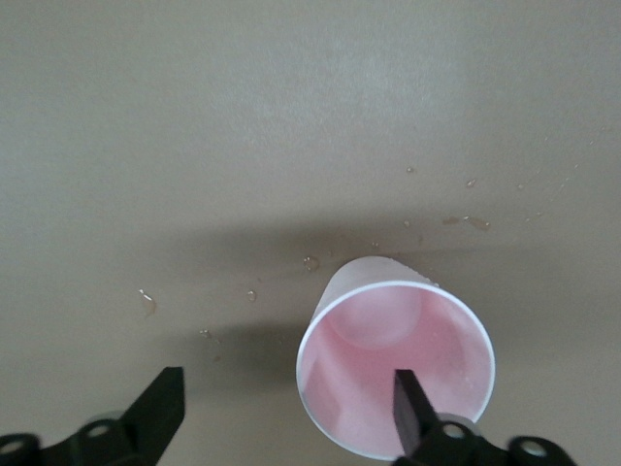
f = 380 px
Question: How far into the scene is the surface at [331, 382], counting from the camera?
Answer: Somewhere near 186 mm.

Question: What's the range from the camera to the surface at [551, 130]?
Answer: I'd say 204 mm.

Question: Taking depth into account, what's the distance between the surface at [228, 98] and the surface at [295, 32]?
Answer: Around 50 mm.

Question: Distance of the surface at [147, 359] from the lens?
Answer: Close to 237 mm.

